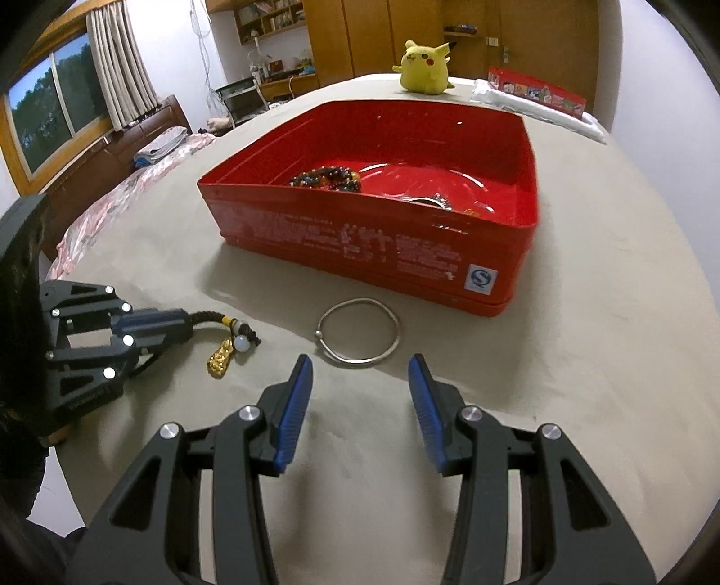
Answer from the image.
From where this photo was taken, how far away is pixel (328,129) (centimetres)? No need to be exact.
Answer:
Its depth is about 32 centimetres.
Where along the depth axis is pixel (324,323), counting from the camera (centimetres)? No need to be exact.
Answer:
Somewhere near 17 centimetres.
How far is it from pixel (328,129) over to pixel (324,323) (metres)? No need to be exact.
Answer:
Somewhere around 0.28 metres.
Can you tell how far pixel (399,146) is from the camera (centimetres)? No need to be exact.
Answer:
Somewhere near 31 centimetres.
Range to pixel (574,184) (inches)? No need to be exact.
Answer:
I'd estimate 10 inches.
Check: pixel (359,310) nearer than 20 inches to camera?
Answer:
Yes
